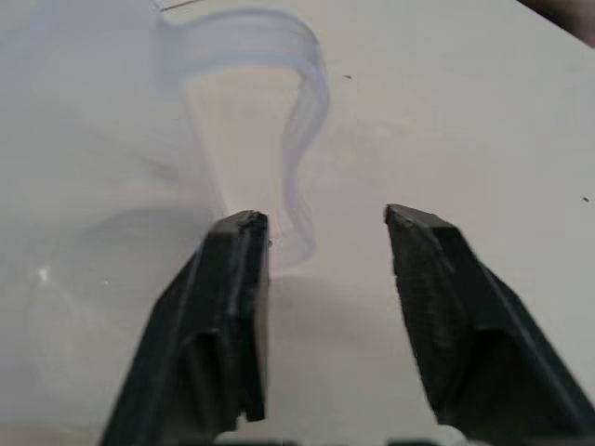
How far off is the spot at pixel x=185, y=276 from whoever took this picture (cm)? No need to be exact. It's roughly 7 centimetres from the lens.
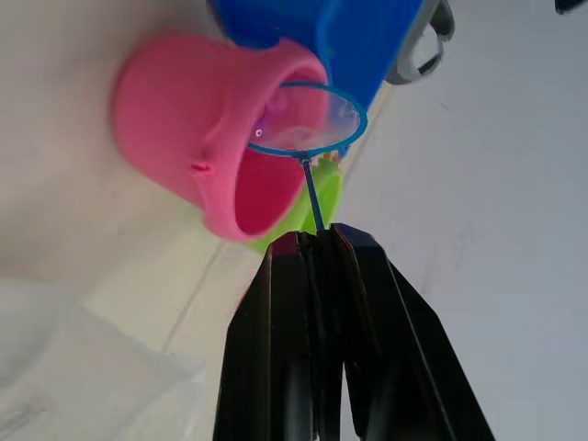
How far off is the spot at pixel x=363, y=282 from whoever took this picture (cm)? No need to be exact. It's roughly 7 centimetres from the lens.
